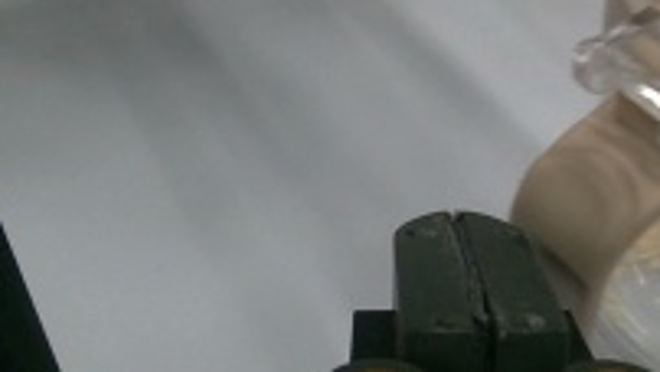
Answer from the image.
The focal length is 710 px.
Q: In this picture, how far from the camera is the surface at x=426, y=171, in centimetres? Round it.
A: 21
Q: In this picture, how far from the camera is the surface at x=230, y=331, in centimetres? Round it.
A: 19
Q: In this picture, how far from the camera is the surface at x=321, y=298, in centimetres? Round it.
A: 19
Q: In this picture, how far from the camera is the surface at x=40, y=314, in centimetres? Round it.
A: 21
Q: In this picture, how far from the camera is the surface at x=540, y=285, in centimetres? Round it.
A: 8
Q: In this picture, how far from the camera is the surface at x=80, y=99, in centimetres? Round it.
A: 27
